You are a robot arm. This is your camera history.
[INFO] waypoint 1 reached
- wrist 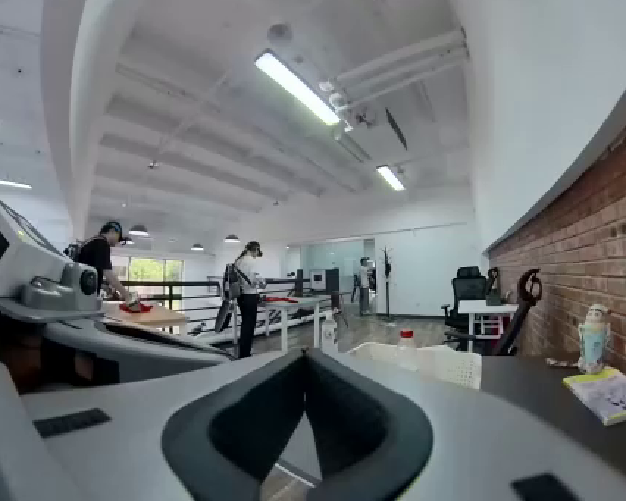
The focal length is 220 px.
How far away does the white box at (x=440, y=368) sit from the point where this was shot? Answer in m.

Maybe 0.57 metres.

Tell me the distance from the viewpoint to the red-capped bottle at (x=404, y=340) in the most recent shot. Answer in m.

0.53 metres from the camera.

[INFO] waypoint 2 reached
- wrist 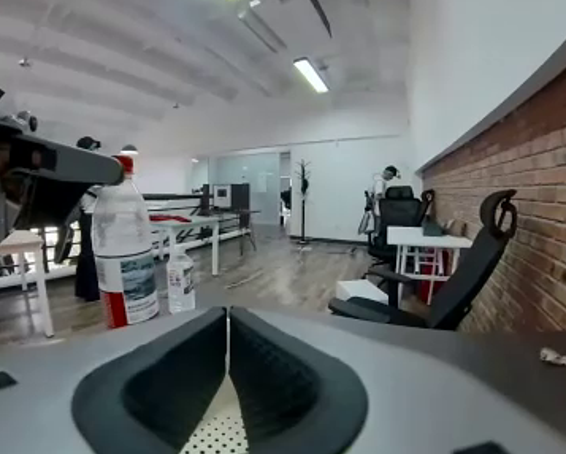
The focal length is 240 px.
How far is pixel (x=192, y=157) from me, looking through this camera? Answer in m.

Somewhere near 5.11 metres.

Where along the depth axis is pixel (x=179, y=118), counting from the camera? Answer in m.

Around 5.04 metres.

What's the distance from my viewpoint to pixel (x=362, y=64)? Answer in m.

3.55 metres or so.

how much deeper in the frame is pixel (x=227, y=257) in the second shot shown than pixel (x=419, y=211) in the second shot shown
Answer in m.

Around 0.89 metres deeper.

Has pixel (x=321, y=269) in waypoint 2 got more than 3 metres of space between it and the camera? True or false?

true

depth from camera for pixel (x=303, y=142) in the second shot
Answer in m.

Somewhere near 5.04 metres.

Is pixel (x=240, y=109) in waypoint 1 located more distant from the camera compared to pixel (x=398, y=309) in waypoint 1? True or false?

false

